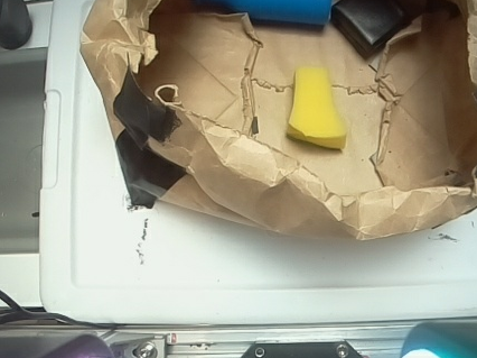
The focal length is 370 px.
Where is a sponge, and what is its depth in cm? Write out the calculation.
Pixel: (316, 109)
Edges: (315, 145), (326, 70)
Size in the image = √((326 - 315)² + (145 - 70)²) = 76 px
Physical size ≈ 6.0 cm
Distance = focal length · physical size / size in the image = 370 · 6.0 / 76 = 29.2 cm
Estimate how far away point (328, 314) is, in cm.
28.3
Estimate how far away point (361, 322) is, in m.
0.284
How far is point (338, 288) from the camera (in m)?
0.284
